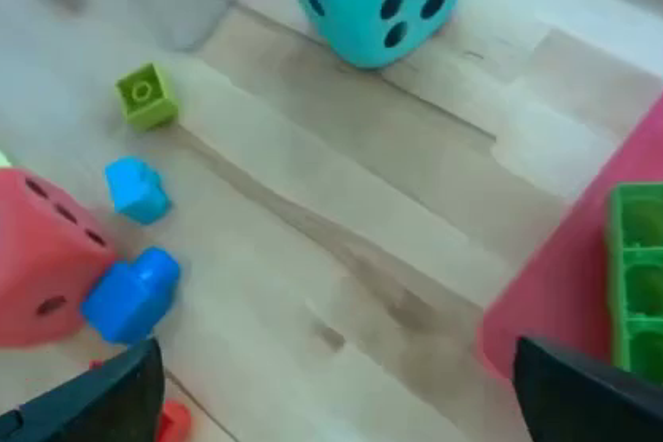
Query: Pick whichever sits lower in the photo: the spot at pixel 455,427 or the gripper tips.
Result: the spot at pixel 455,427
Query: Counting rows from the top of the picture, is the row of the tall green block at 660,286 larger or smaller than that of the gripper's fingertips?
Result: smaller
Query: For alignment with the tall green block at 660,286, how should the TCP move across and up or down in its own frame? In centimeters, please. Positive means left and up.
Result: -15.6, -3.1
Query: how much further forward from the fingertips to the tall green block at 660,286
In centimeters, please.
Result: 12.7
